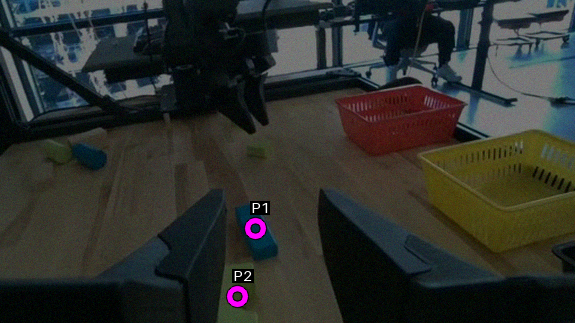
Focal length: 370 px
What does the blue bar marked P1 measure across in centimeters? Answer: 2.7
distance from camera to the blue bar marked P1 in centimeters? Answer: 36.5
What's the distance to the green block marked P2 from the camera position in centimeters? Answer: 29.4
